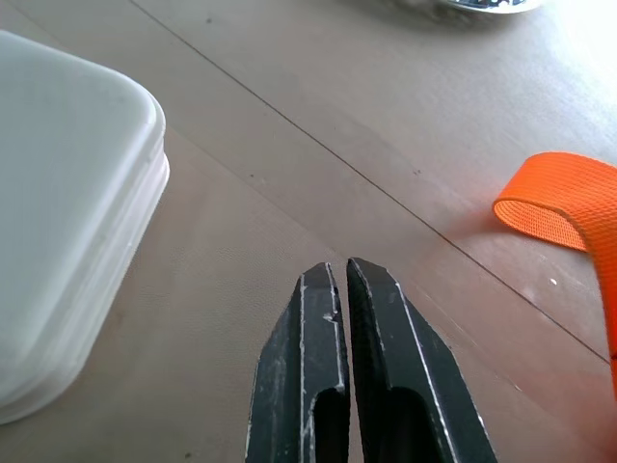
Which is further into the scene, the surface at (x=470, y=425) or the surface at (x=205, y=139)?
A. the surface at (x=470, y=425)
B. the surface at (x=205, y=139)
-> B
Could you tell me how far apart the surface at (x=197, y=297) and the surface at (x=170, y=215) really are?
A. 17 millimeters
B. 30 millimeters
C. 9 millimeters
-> B
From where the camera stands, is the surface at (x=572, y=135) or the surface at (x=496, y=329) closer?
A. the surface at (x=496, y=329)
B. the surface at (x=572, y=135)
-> A
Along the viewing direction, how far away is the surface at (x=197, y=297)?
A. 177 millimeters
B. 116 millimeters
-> B
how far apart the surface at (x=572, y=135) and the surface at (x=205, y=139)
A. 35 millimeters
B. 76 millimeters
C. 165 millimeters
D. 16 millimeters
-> C
